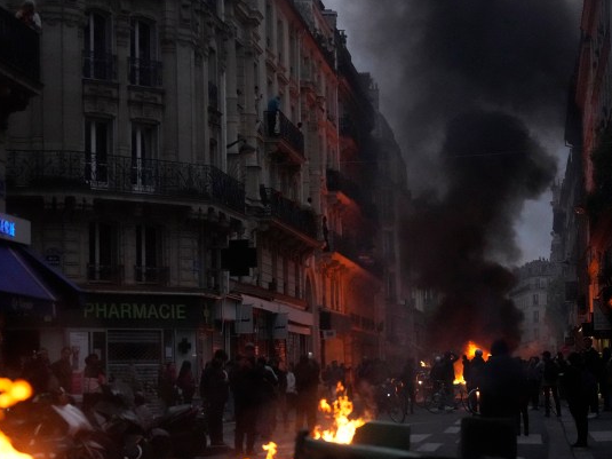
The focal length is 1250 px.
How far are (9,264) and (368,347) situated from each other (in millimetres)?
53330

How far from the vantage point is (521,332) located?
2881 inches

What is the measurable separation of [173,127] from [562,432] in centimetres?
1818

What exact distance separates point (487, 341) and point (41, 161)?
114 feet

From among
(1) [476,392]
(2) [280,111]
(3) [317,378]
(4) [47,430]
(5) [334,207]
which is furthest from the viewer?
(5) [334,207]

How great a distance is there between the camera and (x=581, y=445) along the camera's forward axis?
63.0 ft

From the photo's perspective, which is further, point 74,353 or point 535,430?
point 74,353

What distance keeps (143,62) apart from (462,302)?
30489 mm

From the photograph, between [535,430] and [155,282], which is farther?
[155,282]

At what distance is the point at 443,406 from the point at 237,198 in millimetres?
10289

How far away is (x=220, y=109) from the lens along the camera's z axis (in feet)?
135

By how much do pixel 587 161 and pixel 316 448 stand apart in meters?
63.7

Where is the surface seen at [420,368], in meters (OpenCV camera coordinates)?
(4.89, 5.91, 53.29)

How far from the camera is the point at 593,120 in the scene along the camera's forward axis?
66.9m

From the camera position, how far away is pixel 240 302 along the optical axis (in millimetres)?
40974

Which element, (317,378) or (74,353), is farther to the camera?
(74,353)

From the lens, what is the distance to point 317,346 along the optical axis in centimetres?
5698

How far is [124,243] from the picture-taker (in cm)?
3694

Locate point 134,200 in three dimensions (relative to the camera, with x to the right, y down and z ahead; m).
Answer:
(-5.01, -0.84, 36.42)

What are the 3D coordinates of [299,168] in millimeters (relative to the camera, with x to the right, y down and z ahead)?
(-290, -2544, 52545)

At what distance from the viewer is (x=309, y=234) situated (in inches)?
2066

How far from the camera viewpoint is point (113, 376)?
1414 inches

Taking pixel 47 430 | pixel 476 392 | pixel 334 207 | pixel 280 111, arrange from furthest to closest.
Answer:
pixel 334 207
pixel 280 111
pixel 476 392
pixel 47 430
